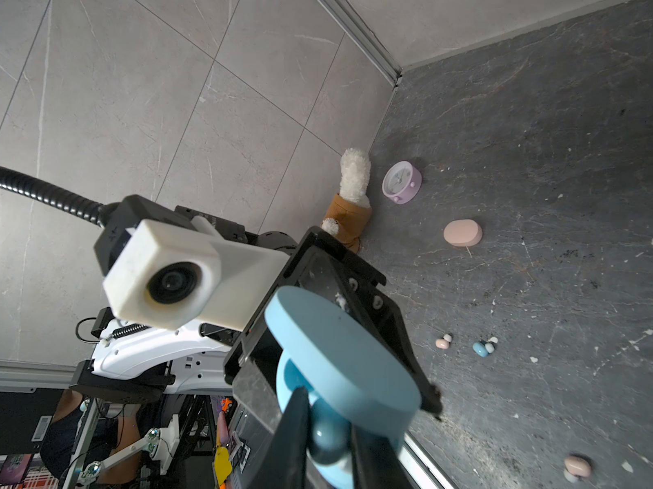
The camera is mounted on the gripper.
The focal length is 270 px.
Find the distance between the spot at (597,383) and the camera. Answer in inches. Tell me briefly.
It's roughly 12.0 inches from the lens.
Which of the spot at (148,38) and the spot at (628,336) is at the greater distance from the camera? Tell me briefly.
The spot at (148,38) is deeper.
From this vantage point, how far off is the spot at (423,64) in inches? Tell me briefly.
Looks like 28.6 inches.
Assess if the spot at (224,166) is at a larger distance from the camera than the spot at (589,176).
yes
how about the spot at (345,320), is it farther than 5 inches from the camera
no
